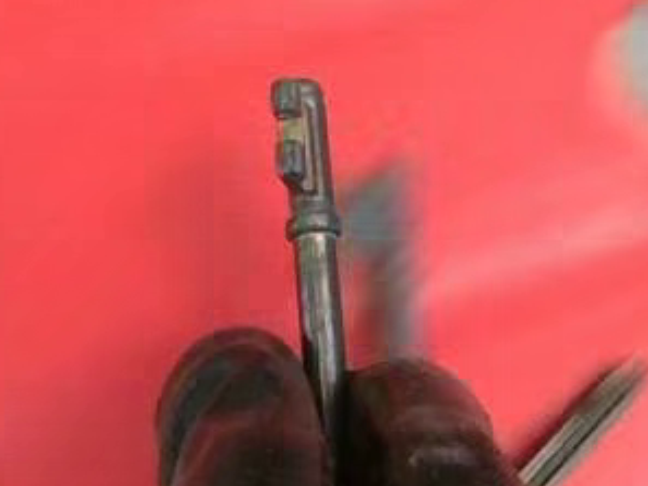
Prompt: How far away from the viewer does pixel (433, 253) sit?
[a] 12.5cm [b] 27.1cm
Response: a

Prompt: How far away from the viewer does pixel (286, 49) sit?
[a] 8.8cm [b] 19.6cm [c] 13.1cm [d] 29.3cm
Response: c

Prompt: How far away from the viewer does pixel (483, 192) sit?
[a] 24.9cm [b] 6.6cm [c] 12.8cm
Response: c

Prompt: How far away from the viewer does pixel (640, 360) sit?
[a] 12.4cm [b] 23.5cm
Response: a

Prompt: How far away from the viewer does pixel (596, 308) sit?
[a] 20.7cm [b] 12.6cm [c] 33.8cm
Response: b

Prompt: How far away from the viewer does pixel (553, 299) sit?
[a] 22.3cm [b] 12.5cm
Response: b

